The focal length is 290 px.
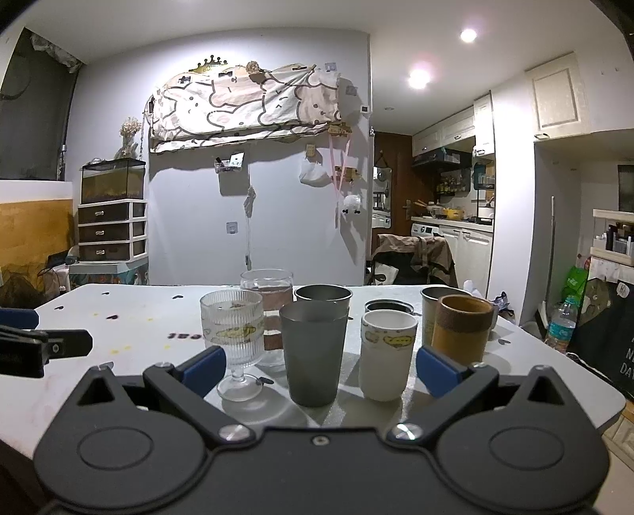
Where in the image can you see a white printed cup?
(386, 353)

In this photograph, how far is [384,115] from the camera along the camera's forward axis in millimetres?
2673

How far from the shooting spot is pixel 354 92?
4.182 ft

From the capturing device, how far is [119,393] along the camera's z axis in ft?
0.20

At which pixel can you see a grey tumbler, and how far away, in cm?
[314,353], 29.9 cm

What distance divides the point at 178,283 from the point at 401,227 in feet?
9.36

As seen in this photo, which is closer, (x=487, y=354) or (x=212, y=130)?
(x=487, y=354)

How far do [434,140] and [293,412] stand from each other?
3197 millimetres

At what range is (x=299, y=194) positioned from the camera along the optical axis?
1.37m

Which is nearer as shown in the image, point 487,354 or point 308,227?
point 487,354

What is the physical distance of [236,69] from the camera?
1175 millimetres

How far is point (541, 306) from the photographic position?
152.0 cm

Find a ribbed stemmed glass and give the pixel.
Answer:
(235,341)

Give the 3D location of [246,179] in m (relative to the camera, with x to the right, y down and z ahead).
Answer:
(-0.369, -0.458, 1.329)

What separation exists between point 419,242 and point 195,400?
146.9 centimetres

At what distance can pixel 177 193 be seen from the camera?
130.5 cm

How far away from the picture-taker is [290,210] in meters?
1.38

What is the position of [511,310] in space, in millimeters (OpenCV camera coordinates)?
(1220, 227, 1634)

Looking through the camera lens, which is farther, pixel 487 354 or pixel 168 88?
pixel 168 88

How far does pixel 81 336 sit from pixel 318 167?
4.348 feet

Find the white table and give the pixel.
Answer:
(139, 329)

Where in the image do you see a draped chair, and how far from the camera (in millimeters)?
[416, 254], 1436 millimeters

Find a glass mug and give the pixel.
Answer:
(270, 293)
